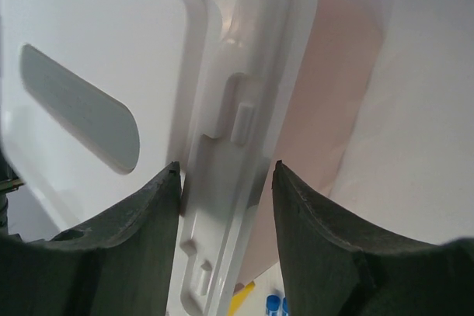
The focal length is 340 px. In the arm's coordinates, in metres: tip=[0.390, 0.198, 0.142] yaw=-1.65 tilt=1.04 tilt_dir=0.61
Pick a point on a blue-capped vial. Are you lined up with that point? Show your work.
Blue-capped vial: at (272, 300)
Going straight down, the gripper lands at: (226, 167)
Error right in the image ≈ -0.071 m, ignoring height (the point only appears right of the landing spot because of the viewpoint)
Error up in the image ≈ -0.166 m
Image right, in the arm's axes = (cos(yaw), sin(yaw)) = (cos(-1.65), sin(-1.65)) = (-0.079, -0.997)
Image up, in the arm's axes = (-sin(yaw), cos(yaw)) = (0.997, -0.079)
Move = error right × image right + error up × image up = -0.071 × (-0.079, -0.997) + (-0.166) × (0.997, -0.079) = (-0.160, 0.084) m
Goal = tip + move = (0.390, 0.198) + (-0.160, 0.084) = (0.230, 0.282) m
Length of the move = √((-0.160)² + 0.084²) = 0.181 m
Lined up (within 0.02 m)? 0.181 ≥ 0.02, so no
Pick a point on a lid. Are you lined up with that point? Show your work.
Lid: at (155, 32)
Going straight down, the gripper lands at: (226, 167)
Error right in the image ≈ -0.024 m
Error up in the image ≈ 0.059 m
Image right, in the arm's axes = (cos(yaw), sin(yaw)) = (cos(-1.65), sin(-1.65)) = (-0.079, -0.997)
Image up, in the arm's axes = (-sin(yaw), cos(yaw)) = (0.997, -0.079)
Move = error right × image right + error up × image up = -0.024 × (-0.079, -0.997) + 0.059 × (0.997, -0.079) = (0.061, 0.019) m
Goal = tip + move = (0.390, 0.198) + (0.061, 0.019) = (0.451, 0.217) m
Length of the move = √(0.061² + 0.019²) = 0.064 m
Lined up (within 0.02 m)? 0.064 ≥ 0.02, so no
